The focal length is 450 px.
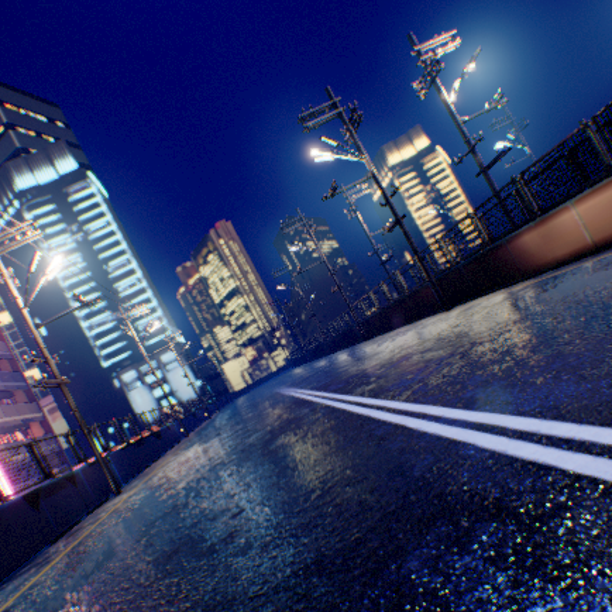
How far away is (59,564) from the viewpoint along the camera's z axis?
6869 millimetres

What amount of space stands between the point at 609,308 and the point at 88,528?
10579mm

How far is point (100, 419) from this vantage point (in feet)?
251

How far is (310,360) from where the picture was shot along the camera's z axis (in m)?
60.3

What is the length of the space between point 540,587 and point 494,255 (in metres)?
13.8

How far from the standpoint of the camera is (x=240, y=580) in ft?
9.18

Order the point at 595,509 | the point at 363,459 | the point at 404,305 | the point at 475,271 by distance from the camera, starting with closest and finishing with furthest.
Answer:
1. the point at 595,509
2. the point at 363,459
3. the point at 475,271
4. the point at 404,305

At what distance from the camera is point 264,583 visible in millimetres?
2583

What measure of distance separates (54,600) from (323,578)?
4.32 meters

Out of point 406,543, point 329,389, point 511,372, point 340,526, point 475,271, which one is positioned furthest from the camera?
point 475,271

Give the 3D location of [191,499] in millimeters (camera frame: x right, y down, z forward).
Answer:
(-1718, 2922, 6501)

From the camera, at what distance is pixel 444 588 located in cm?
173

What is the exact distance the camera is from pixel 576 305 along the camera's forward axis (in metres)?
5.92

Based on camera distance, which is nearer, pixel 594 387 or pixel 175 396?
pixel 594 387

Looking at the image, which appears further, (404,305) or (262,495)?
(404,305)

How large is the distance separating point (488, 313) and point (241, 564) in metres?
8.33

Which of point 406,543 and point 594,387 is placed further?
point 594,387

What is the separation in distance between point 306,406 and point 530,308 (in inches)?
210

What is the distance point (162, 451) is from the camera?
2362 centimetres

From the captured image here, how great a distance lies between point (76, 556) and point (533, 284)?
36.1 feet

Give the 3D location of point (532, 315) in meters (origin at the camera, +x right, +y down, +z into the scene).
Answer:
(3.44, 0.17, 6.89)

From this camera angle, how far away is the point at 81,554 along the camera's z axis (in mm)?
6755

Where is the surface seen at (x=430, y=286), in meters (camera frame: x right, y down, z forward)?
(5.18, -0.69, 18.90)
